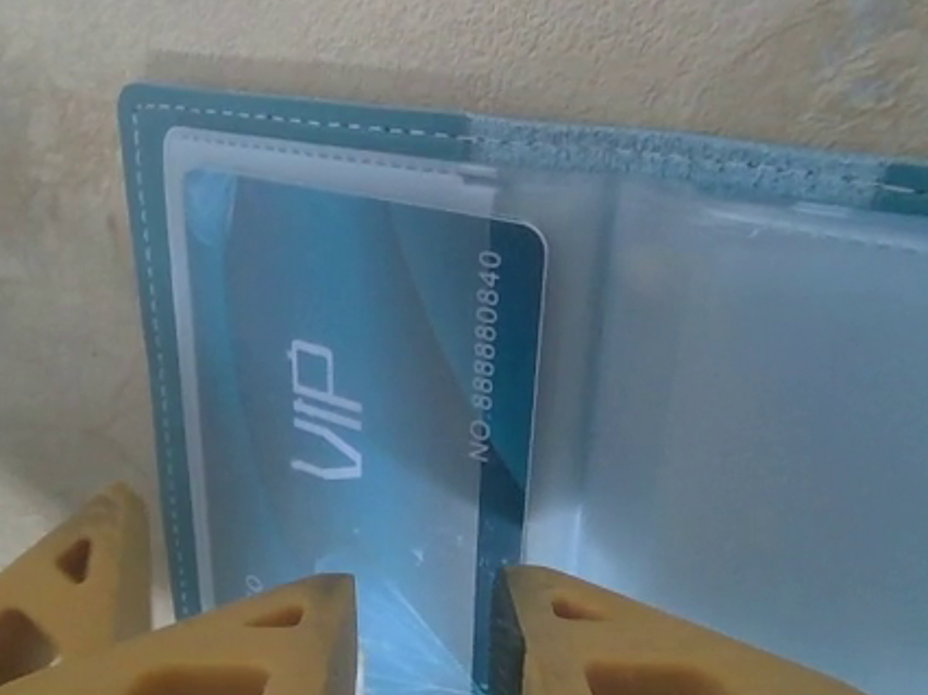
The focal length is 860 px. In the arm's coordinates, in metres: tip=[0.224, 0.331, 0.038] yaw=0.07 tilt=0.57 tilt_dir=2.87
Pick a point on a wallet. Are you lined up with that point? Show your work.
Wallet: at (794, 397)
Spot straight below the gripper: (507, 530)
Offset right in the image ≈ 0.032 m
Offset up in the image ≈ 0.026 m
Image right, in the arm's axes = (cos(yaw), sin(yaw)) = (cos(0.07), sin(0.07)) = (0.998, 0.070)
Image up, in the arm's axes = (-sin(yaw), cos(yaw)) = (-0.070, 0.998)
Move = offset right * image right + offset up * image up = 0.032 * (0.998, 0.070) + 0.026 * (-0.070, 0.998) = (0.030, 0.028) m
New position = tip + move = (0.224, 0.331) + (0.030, 0.028) = (0.254, 0.359) m
Distance to move = sqrt(0.030^2 + 0.028^2) = 0.041 m
Lined up (within 0.02 m)? 0.041 >= 0.02, so no
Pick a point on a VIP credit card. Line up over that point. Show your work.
VIP credit card: at (358, 375)
Spot straight below the gripper: (507, 530)
Offset right in the image ≈ -0.022 m
Offset up in the image ≈ 0.017 m
Image right, in the arm's axes = (cos(yaw), sin(yaw)) = (cos(0.07), sin(0.07)) = (0.998, 0.070)
Image up, in the arm's axes = (-sin(yaw), cos(yaw)) = (-0.070, 0.998)
Move = offset right * image right + offset up * image up = -0.022 * (0.998, 0.070) + 0.017 * (-0.070, 0.998) = (-0.023, 0.015) m
New position = tip + move = (0.224, 0.331) + (-0.023, 0.015) = (0.201, 0.346) m
Distance to move = sqrt((-0.023)^2 + 0.015^2) = 0.027 m
Lined up to begin with (within 0.02 m)? 0.027 >= 0.02, so no
